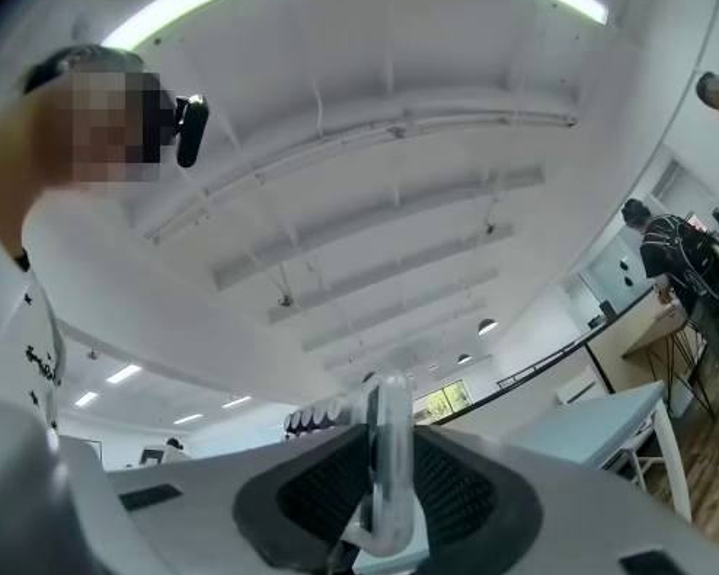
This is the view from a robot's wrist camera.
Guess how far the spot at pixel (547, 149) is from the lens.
That's 2.50 metres.
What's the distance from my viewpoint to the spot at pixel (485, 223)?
Maybe 2.75 metres.
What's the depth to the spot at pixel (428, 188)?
Roughly 2.85 metres.
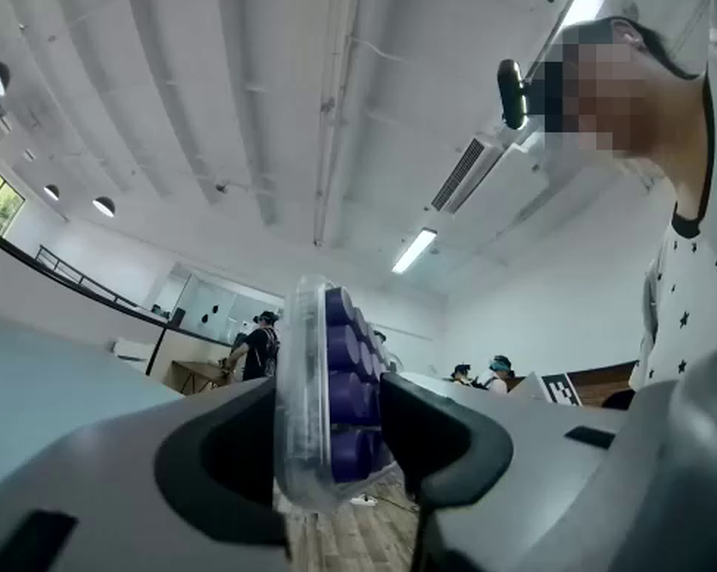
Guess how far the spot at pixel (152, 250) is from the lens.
That's 3.51 metres.
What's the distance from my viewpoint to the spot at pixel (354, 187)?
Maybe 2.93 metres.
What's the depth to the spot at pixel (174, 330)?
Roughly 1.44 metres.
